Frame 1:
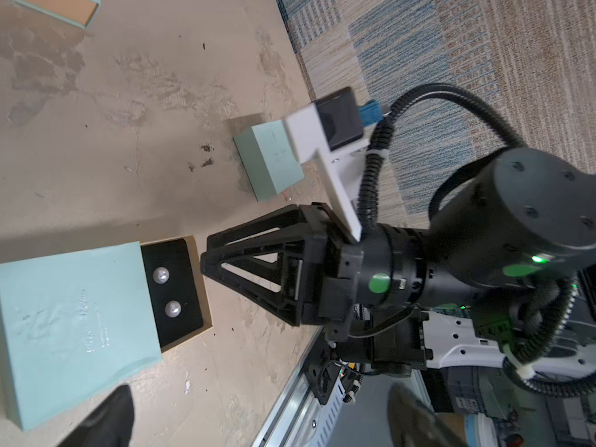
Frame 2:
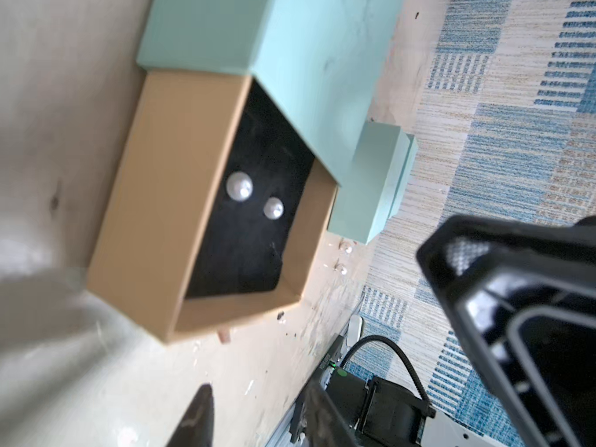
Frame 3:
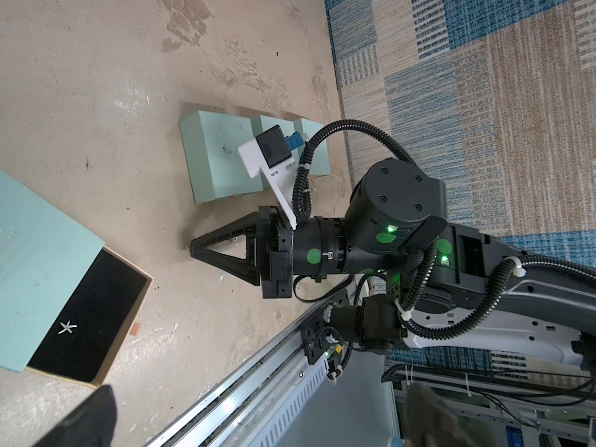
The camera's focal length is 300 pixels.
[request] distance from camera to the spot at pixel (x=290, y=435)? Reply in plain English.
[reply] In camera coordinates, the spot at pixel (x=290, y=435) has a depth of 43.1 cm.
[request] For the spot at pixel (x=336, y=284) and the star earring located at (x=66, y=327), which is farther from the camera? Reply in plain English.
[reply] Between the spot at pixel (x=336, y=284) and the star earring located at (x=66, y=327), the greater distance from the camera belongs to the spot at pixel (x=336, y=284).
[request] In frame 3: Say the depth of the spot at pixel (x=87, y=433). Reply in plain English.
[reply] Looking through the camera, the spot at pixel (x=87, y=433) is about 7.1 cm away.
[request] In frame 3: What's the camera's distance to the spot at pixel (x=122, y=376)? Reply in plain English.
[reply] The camera is separated from the spot at pixel (x=122, y=376) by 23.5 cm.
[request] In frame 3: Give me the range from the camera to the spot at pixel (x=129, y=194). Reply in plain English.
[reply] By my estimate, the spot at pixel (x=129, y=194) is 25.8 cm from the camera.
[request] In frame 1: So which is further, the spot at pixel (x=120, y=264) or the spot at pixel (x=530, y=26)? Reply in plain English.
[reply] Measured from the camera, the farther of the spot at pixel (x=120, y=264) and the spot at pixel (x=530, y=26) is the spot at pixel (x=530, y=26).
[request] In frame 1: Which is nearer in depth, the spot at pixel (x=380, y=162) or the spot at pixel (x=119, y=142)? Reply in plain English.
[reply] Between the spot at pixel (x=119, y=142) and the spot at pixel (x=380, y=162), the nearer to the camera turns out to be the spot at pixel (x=380, y=162).
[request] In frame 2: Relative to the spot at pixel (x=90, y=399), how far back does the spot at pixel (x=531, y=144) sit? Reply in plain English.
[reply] Relative to the spot at pixel (x=90, y=399), the spot at pixel (x=531, y=144) is further back by 50.7 cm.
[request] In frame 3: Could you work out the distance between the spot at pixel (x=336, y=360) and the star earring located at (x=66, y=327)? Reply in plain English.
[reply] The distance from the spot at pixel (x=336, y=360) to the star earring located at (x=66, y=327) is 48.3 cm.
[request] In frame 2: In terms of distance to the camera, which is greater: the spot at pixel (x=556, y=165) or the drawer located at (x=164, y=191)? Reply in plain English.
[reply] Checking the spot at pixel (x=556, y=165) against the drawer located at (x=164, y=191), the farther from the camera turns out to be the spot at pixel (x=556, y=165).
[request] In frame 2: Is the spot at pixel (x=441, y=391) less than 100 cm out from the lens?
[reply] Yes
